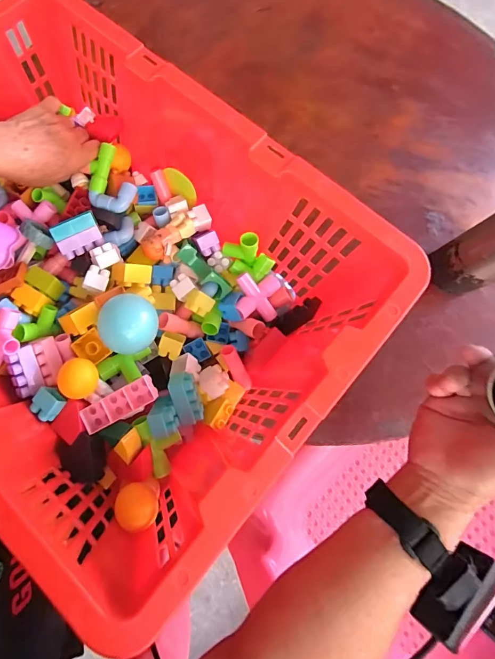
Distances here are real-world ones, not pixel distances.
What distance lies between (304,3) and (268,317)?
0.550 metres

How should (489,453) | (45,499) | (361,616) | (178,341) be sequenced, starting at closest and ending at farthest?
(45,499), (361,616), (489,453), (178,341)

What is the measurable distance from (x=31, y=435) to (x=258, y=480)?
194 millimetres

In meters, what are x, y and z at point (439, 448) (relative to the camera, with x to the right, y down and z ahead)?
(0.145, 0.089, 0.357)

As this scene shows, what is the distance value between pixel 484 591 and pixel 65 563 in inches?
11.65

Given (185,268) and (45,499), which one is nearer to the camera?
(45,499)

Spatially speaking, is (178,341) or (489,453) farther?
(178,341)

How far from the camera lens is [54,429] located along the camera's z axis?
1.072 feet

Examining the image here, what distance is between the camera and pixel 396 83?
58.7 centimetres

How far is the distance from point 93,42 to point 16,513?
16.88 inches

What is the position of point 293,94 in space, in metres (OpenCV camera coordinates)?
(0.059, -0.353, 0.534)

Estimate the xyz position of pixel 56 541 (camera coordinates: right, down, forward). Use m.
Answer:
(-0.128, 0.135, 0.243)

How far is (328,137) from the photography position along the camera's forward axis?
1.735ft

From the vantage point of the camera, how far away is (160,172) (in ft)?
1.358

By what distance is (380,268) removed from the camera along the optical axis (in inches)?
13.19

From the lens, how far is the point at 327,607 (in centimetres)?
30.7

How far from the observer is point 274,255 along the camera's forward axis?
1.382 feet

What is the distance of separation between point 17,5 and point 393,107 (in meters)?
0.513

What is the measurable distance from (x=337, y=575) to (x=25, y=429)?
26.8 centimetres

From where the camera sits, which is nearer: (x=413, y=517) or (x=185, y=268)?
(x=413, y=517)

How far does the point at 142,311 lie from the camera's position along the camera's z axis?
1.144ft

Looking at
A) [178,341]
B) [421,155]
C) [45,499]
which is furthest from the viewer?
[421,155]

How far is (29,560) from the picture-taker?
0.224m
